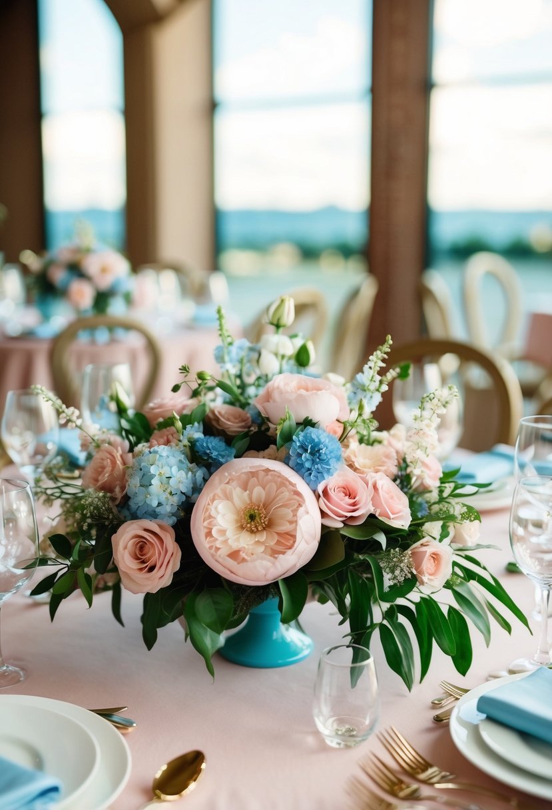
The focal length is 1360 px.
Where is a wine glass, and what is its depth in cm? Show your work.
Position in the image: (412, 402)
Endpoints: (408, 376), (455, 446)
Apparent span = √((455 - 408)² + (446 - 376)²) = 84 px
Real span ≈ 11.6 cm
Distance from the camera = focal length × real span / apparent span = 1360 × 11.6 / 84 = 187.8 cm
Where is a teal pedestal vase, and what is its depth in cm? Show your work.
Position in the image: (266, 640)
Endpoints: (224, 641), (311, 639)
Apparent span = √((311 - 224)² + (641 - 639)²) = 87 px
Real span ≈ 9.0 cm
Distance from the camera = focal length × real span / apparent span = 1360 × 9.0 / 87 = 140.7 cm
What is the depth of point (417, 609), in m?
1.35
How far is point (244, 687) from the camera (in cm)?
136.9
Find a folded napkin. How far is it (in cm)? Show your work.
Position in the image: (485, 465)
Endpoints: (445, 468), (513, 458)
Apparent span = √((513 - 445)² + (468 - 458)²) = 69 px
Real span ≈ 9.5 cm
Distance from the camera = focal length × real span / apparent span = 1360 × 9.5 / 69 = 187.2 cm
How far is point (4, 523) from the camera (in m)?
1.32
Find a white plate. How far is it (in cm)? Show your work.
Position in the image: (491, 495)
Endpoints: (459, 499), (513, 491)
Apparent span = √((513 - 459)² + (499 - 491)²) = 55 px
Real span ≈ 7.2 cm
Distance from the camera = focal length × real span / apparent span = 1360 × 7.2 / 55 = 178.0 cm
